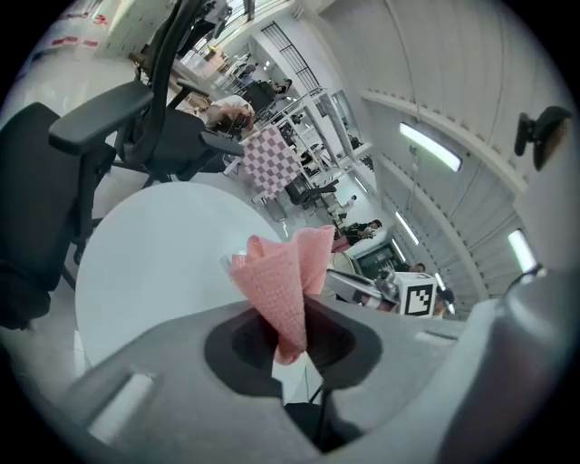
Guess how far the spot at x=370, y=133 is from the lens.

The spot at x=370, y=133 lies at roughly 3.06 m from the camera.

What is the direct line distance between the spot at x=188, y=198 and the spot at x=377, y=155?

The spot at x=188, y=198 and the spot at x=377, y=155 are 4.56 m apart.

From this vantage point, how far off is the spot at x=266, y=211?

The depth of the spot at x=266, y=211 is 1.98 m.

What is the distance between the camera and the spot at x=377, y=155?

From the lens, the spot at x=377, y=155 is about 3.25 m away.

Measure the spot at x=264, y=207 to the spot at x=370, y=133, straight line.

The Euclidean distance from the spot at x=264, y=207 to the spot at x=370, y=133 measures 3.72 m.

How do the spot at x=398, y=164 and the spot at x=188, y=198 compare, which is closer to the camera?

Comparing the spot at x=398, y=164 with the spot at x=188, y=198, the nearer to the camera is the spot at x=188, y=198.

